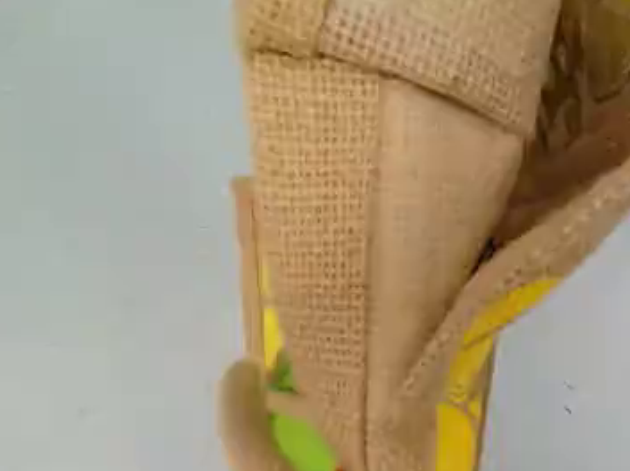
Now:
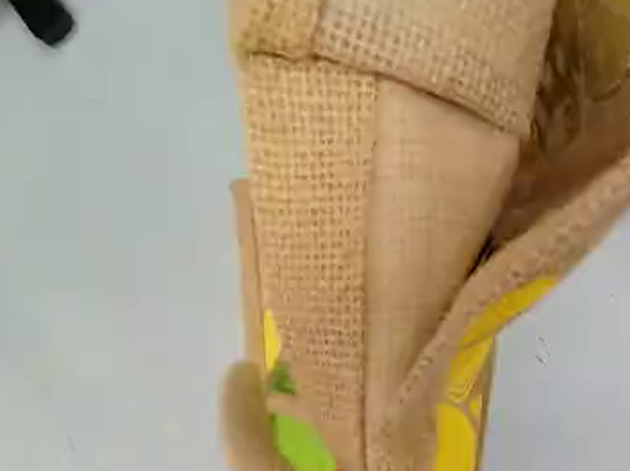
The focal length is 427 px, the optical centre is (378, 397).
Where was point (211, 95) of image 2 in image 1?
[155, 86]
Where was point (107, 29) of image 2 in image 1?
[25, 5]
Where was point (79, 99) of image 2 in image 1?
out of view
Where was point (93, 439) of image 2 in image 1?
out of view
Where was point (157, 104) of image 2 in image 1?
[88, 98]
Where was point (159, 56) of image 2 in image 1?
[89, 37]
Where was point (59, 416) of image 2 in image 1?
out of view
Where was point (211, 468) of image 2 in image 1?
out of view
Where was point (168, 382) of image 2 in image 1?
[109, 440]
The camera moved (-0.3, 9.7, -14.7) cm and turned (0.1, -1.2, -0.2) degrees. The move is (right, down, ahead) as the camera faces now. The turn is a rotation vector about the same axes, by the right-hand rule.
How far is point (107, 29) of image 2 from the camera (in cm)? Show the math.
Same point in image 1: (25, 5)
Lens distortion: too large to triangulate
Depth ≈ 70.9 cm
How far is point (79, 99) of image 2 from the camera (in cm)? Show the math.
Same point in image 1: out of view, so can't triangulate
Depth ≈ 73.3 cm
